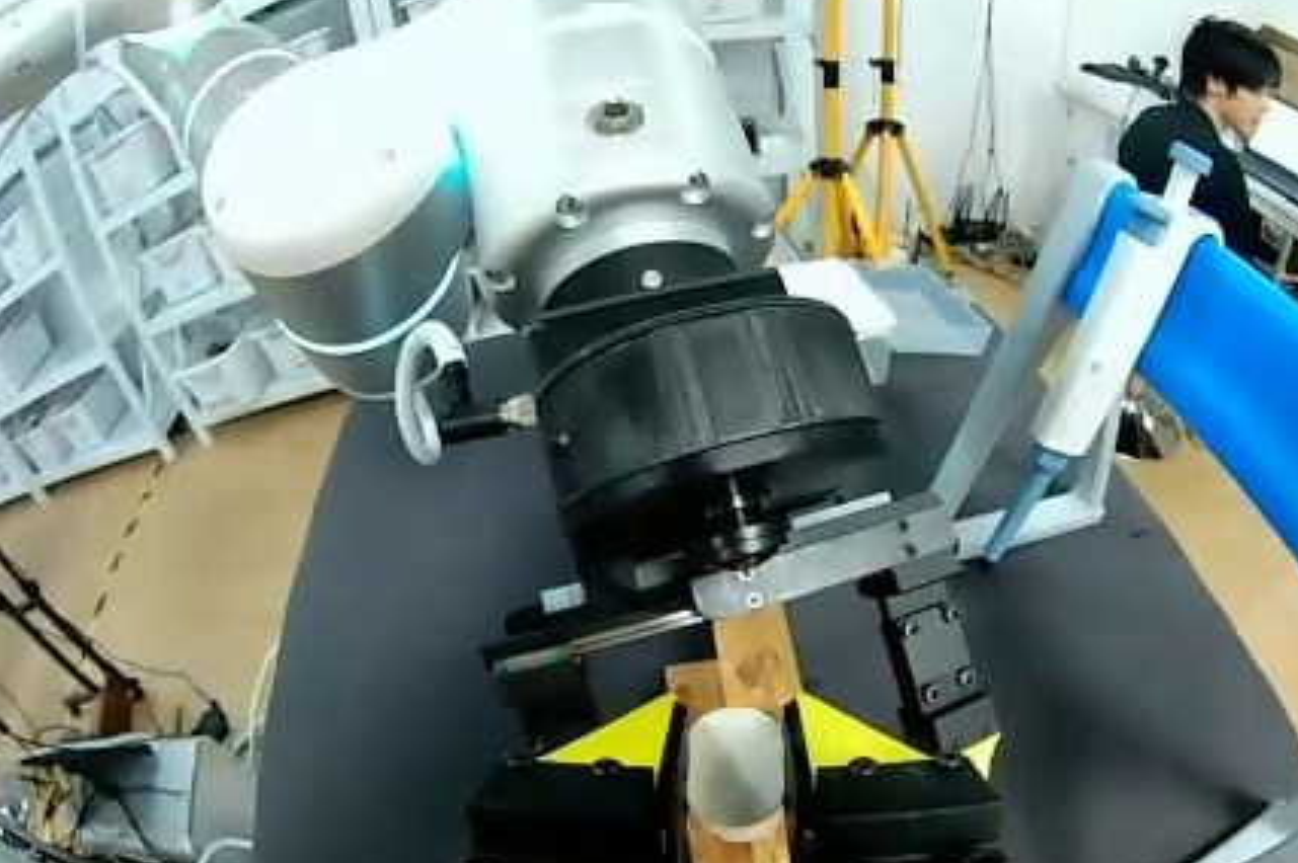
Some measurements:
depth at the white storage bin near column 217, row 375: 1607 millimetres
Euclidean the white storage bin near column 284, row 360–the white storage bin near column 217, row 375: 261 millimetres
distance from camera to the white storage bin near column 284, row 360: 1747 millimetres
